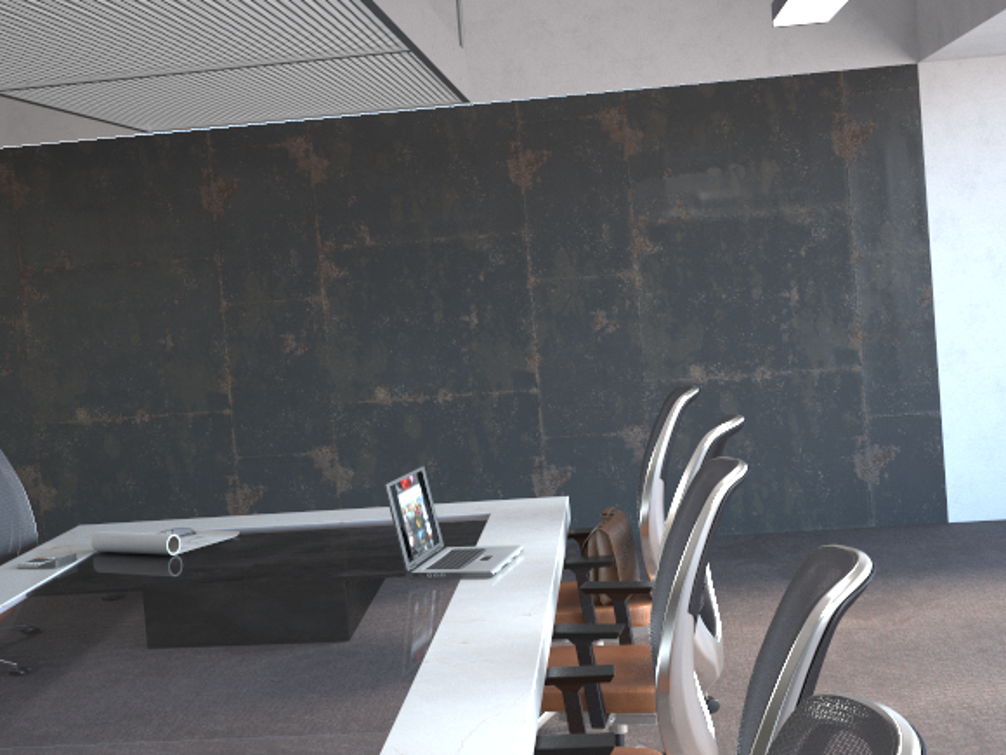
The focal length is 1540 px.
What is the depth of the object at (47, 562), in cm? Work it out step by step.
Edges: (16, 566), (78, 559)
Actual size: about 20.8 cm
Apparent size = sqrt((78 - 16)^2 + (566 - 559)^2) = 62 px
Depth = focal length * actual size / apparent size = 1540 * 20.8 / 62 = 516.6 cm
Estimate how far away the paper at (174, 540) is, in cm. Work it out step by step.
Edges: (91, 537), (236, 537)
Actual size: about 50.6 cm
Apparent size = 236 - 91 = 145 px
Depth = focal length * actual size / apparent size = 1540 * 50.6 / 145 = 537.4 cm
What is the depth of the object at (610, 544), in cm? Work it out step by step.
Edges: (611, 506), (611, 581)
Actual size: about 25.6 cm
Apparent size = 581 - 506 = 75 px
Depth = focal length * actual size / apparent size = 1540 * 25.6 / 75 = 525.7 cm
